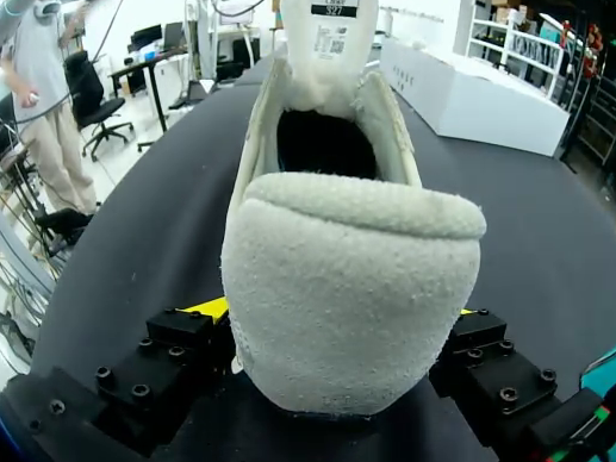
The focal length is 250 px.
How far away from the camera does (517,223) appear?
18.4 cm

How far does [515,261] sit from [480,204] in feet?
0.233

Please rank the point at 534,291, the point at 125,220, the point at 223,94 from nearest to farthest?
the point at 534,291 < the point at 125,220 < the point at 223,94

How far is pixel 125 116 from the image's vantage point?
2.427 meters

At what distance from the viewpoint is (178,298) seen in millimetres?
143

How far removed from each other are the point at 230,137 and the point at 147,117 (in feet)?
9.685

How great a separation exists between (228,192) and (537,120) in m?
0.462

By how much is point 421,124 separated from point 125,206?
0.393 meters

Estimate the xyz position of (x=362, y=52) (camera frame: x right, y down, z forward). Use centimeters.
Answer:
(3.0, -10.1, 11.6)

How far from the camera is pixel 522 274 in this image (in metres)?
0.146

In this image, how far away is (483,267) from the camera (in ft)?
0.508

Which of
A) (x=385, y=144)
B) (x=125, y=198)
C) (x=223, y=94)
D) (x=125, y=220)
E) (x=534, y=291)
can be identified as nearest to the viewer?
(x=385, y=144)

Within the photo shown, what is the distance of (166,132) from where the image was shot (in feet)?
1.013

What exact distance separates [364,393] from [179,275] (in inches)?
5.43

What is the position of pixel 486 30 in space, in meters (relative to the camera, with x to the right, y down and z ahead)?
(3.142, -3.531, 2.530)

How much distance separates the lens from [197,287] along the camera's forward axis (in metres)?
0.149

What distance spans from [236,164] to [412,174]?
19.4 centimetres

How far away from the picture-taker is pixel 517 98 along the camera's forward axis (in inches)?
9.08

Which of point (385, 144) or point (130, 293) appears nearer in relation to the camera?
point (385, 144)

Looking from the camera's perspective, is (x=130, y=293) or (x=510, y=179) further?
(x=510, y=179)

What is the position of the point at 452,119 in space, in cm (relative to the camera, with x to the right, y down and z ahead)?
(19.6, -15.0, 27.9)

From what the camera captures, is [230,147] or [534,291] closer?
[534,291]

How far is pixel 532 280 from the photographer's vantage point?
0.141 m
